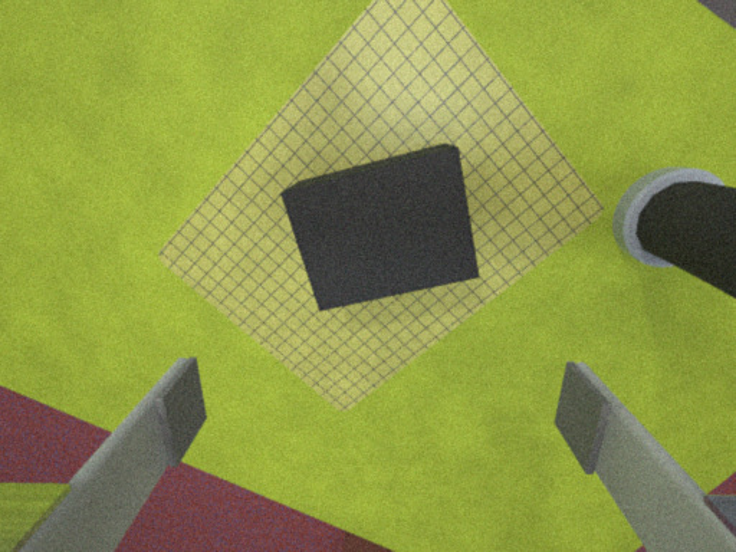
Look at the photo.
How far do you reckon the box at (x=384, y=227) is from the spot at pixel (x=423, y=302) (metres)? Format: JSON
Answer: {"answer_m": 0.129}
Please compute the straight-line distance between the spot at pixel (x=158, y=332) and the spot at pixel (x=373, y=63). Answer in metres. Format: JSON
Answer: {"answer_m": 0.360}
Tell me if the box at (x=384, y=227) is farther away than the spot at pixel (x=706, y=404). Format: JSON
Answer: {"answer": false}
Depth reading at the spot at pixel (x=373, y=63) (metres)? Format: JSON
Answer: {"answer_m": 0.326}
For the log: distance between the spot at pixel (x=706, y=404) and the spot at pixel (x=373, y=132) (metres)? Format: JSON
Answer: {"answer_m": 0.478}
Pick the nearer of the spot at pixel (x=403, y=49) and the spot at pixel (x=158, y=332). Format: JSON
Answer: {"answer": "spot at pixel (x=403, y=49)"}
